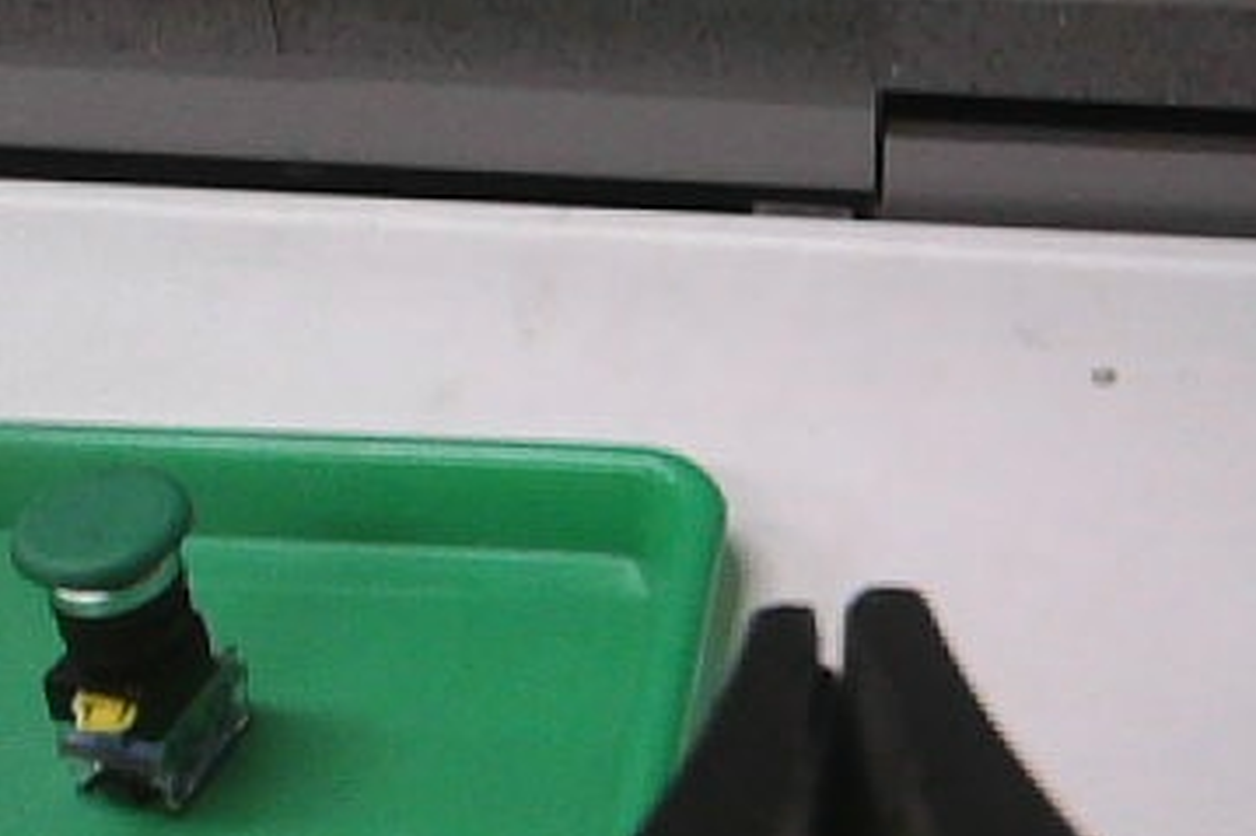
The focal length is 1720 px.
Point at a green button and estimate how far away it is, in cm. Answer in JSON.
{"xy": [103, 529], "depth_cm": 38.8}
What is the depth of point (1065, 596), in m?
0.484
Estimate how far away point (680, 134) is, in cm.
66.0
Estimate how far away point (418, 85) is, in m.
0.658
